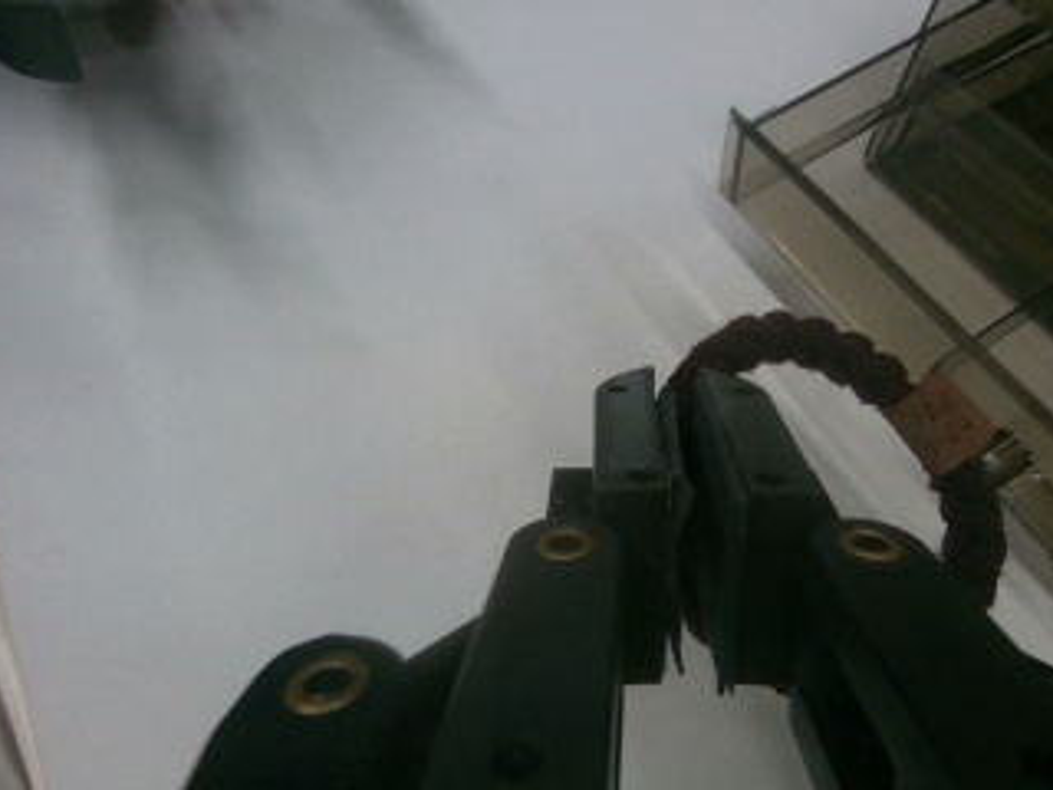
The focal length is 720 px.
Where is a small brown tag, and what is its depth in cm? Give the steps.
Position in the image: (942, 422)
Opposite edges: (916, 392), (969, 459)
Span in the image = √((969 − 916)² + (459 − 392)²) = 85 px
Actual span ≈ 1.1 cm
Depth = focal length × actual span ÷ span in the image = 720 × 1.1 ÷ 85 = 9.3 cm
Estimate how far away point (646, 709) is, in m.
0.165
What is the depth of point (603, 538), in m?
0.071
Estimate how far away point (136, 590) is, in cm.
17.5
